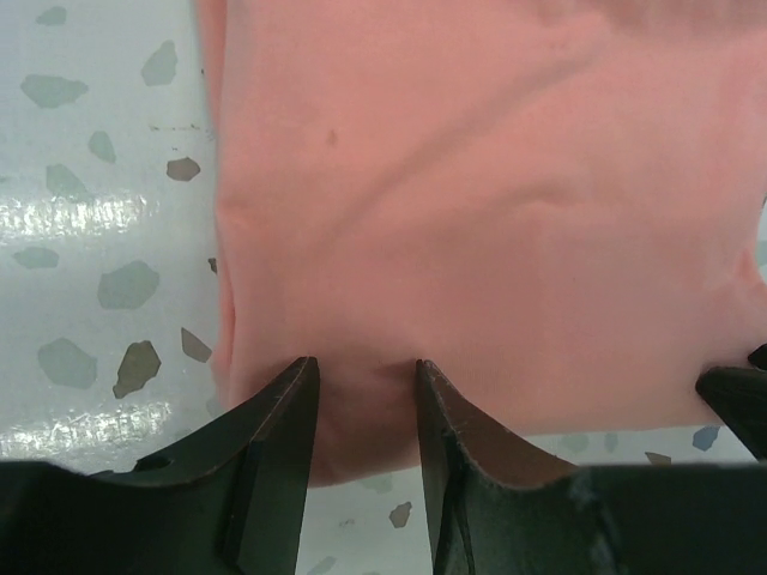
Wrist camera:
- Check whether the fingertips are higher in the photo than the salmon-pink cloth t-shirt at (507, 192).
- No.
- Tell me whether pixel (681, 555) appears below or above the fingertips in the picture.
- In the picture, pixel (681, 555) is below the fingertips.
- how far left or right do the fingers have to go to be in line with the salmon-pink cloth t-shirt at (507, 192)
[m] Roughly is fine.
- Looks like 0.05 m right.
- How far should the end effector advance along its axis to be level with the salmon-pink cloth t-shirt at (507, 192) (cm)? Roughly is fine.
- 5 cm in the pointing direction.
